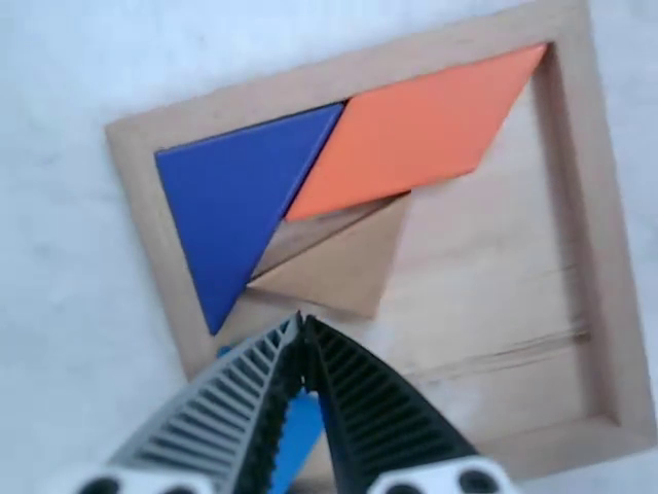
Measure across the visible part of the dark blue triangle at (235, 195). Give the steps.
Real size ≈ 3.5 cm
Edges: (158, 152), (279, 220)
Size in the image = sqrt((279 - 158)^2 + (220 - 152)^2) = 139 px
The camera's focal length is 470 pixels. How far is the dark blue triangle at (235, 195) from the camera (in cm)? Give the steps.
Depth = focal length * real size / size in the image = 470 * 3.5 / 139 = 11.8 cm
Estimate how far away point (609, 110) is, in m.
0.120
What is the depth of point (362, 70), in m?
0.114
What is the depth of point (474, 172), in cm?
12.3
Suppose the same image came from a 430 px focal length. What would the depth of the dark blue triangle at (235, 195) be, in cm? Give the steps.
Depth = focal length * real size / size in the image = 430 * 3.5 / 139 = 10.8 cm
